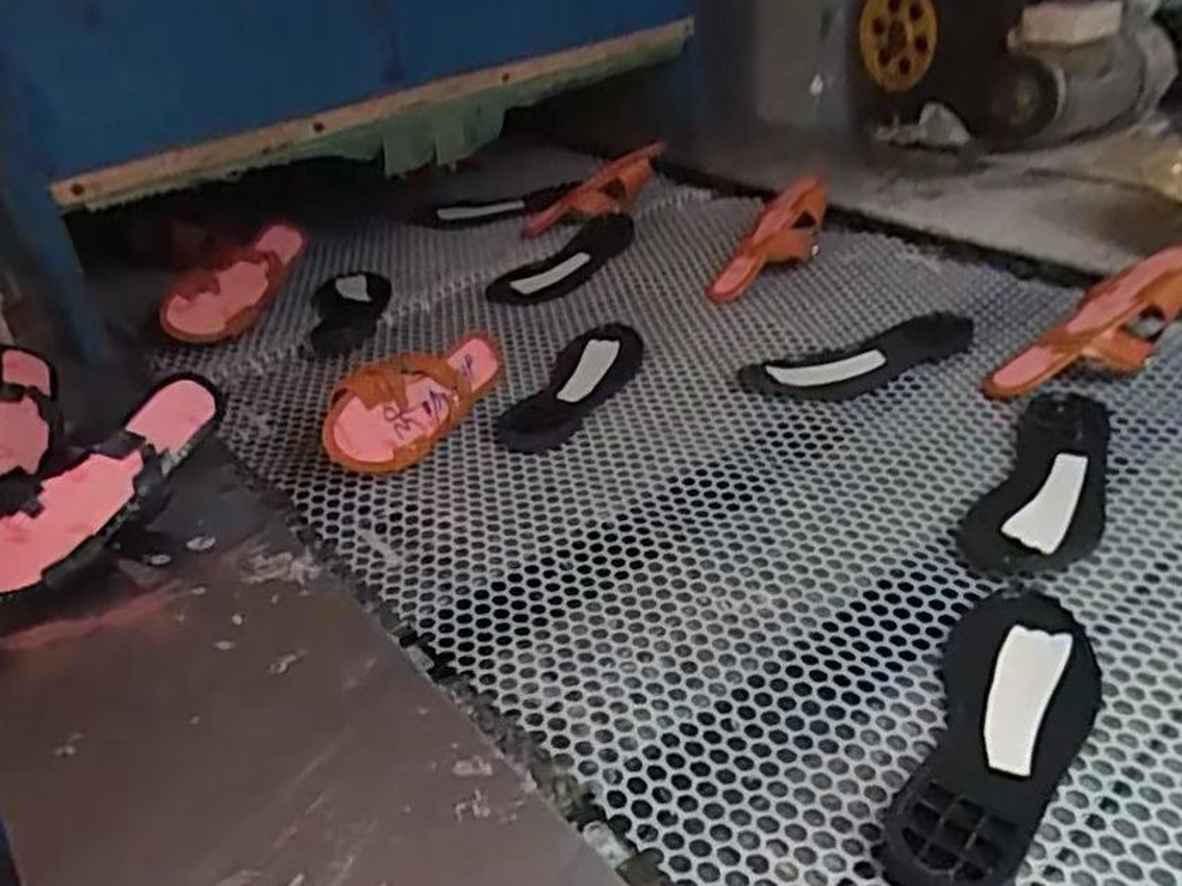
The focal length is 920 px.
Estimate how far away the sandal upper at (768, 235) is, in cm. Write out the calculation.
Opposite edges: (816, 175), (726, 303)
Real span ≈ 18.7 cm
Apparent span = √((816 - 726)² + (303 - 175)²) = 156 px
Depth = focal length · real span / apparent span = 920 · 18.7 / 156 = 110.3 cm
